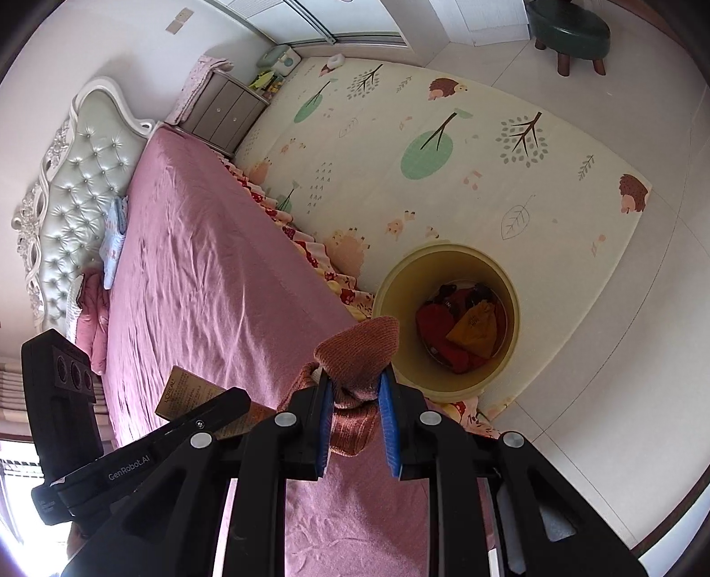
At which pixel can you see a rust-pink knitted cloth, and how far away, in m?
(357, 351), 0.132 m

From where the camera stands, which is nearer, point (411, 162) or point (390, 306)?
point (390, 306)

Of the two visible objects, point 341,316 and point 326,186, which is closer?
point 341,316

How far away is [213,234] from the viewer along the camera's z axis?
1.629 ft

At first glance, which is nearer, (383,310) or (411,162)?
(383,310)

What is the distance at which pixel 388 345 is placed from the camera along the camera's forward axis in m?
0.136

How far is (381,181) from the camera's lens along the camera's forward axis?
900 millimetres

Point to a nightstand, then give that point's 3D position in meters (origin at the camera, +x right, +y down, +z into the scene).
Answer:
[226,112], at (-0.765, -1.065, 1.278)

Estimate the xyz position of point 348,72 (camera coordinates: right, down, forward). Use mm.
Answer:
(-34, -1108, 1093)

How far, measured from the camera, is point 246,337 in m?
0.366

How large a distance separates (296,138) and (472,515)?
142.0 centimetres

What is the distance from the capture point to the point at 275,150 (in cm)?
125.4

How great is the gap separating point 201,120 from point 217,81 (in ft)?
0.832

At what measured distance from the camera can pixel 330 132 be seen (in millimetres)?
1070

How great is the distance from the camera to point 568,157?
56.8 cm

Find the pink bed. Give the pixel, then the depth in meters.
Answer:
(212, 275), 0.448 meters

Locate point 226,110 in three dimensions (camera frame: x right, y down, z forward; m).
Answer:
(-0.764, -1.071, 1.266)

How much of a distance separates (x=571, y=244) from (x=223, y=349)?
2.739 ft

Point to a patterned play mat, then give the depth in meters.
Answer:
[445, 143], 0.790 meters

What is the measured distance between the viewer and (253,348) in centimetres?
35.6

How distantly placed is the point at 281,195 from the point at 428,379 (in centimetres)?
98.3
